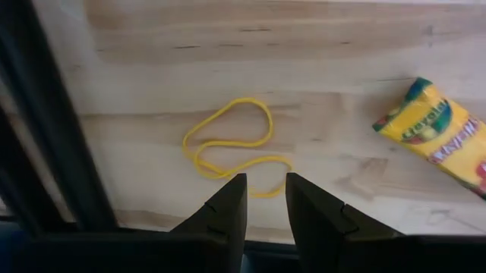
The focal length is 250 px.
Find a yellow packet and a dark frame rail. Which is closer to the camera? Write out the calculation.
Yellow packet: at (445, 136), depth ≈ 12.6 cm
Dark frame rail: at (52, 130), depth ≈ 16.0 cm
Comparison: 12.6 < 16.0
Answer: yellow packet
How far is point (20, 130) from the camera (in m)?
0.167
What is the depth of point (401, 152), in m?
0.157
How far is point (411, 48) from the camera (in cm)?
12.4
